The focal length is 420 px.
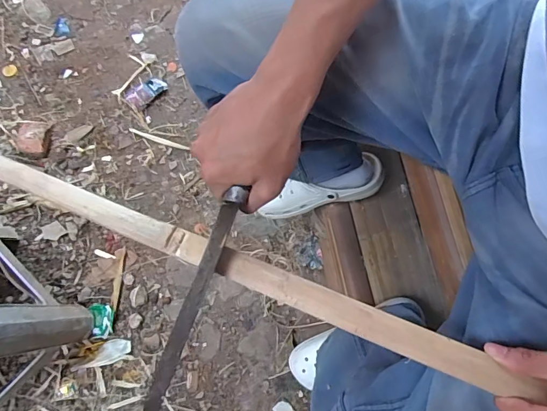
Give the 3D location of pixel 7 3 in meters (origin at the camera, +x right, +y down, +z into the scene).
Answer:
(-0.759, -0.575, 1.184)

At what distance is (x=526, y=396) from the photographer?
0.951 ft

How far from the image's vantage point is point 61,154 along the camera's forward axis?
3.599ft

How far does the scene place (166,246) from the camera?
35.5 cm

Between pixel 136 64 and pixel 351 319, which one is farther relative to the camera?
pixel 136 64

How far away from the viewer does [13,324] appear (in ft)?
2.48

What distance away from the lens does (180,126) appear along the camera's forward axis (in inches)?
44.63

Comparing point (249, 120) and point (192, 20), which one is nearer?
point (249, 120)

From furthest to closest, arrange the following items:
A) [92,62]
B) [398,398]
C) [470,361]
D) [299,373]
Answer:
[92,62], [299,373], [398,398], [470,361]

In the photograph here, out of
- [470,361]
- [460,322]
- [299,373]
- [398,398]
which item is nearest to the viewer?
[470,361]

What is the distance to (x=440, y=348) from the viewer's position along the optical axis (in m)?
0.31

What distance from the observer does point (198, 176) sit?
1095 millimetres

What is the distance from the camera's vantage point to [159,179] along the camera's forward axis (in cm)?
109.9

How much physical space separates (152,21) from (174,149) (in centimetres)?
38.9

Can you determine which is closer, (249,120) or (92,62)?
(249,120)

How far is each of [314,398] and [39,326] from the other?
562 millimetres

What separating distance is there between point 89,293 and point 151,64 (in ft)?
2.08

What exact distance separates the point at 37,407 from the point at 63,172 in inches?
22.59

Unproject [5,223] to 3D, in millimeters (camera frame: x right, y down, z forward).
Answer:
(-680, 46, 1054)

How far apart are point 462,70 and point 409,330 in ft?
0.71

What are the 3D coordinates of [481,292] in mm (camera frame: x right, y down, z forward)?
(176, 74, 353)

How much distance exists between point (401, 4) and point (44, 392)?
1096mm

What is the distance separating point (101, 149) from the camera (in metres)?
1.11
